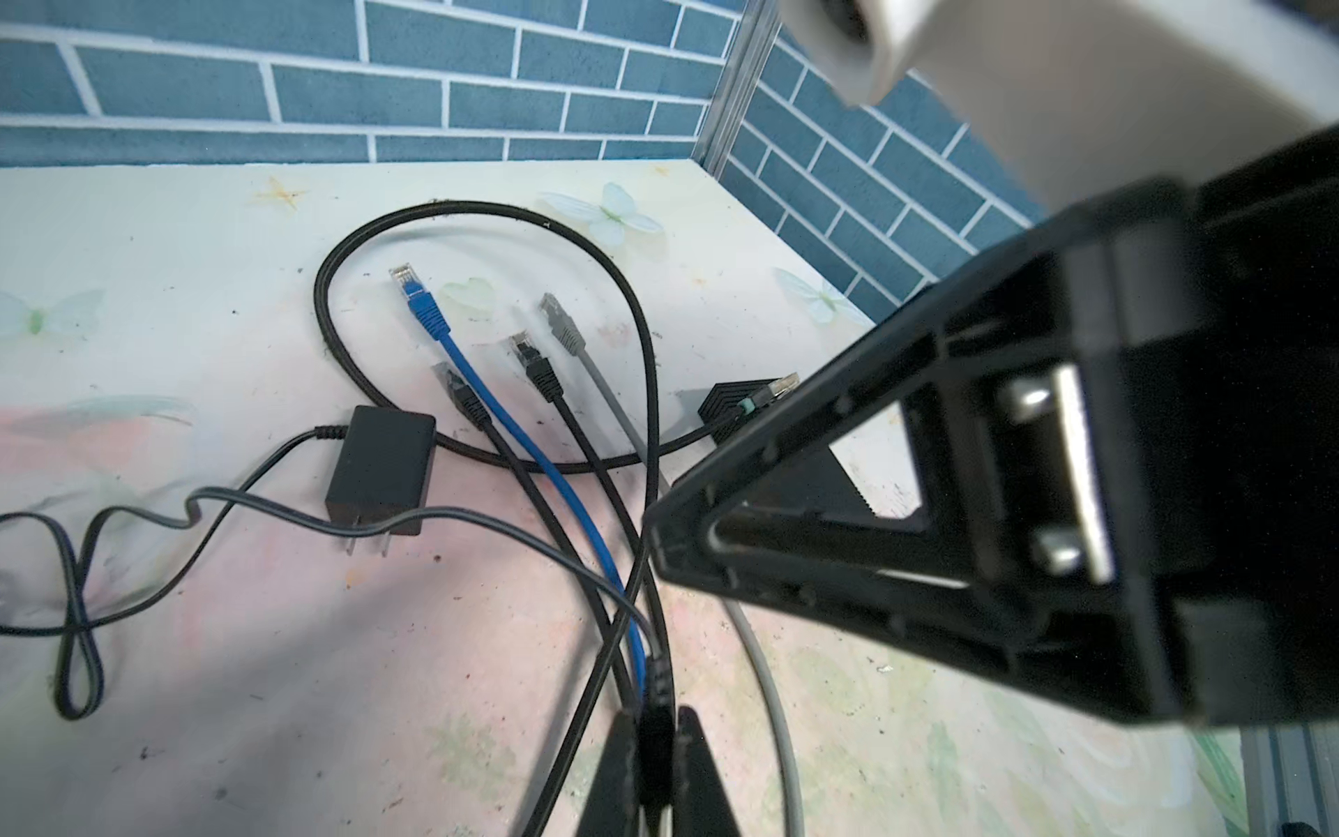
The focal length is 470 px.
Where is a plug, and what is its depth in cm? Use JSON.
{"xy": [379, 483], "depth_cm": 20.0}
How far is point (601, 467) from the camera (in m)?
0.261
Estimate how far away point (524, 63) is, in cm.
41.8
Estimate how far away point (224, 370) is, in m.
0.232
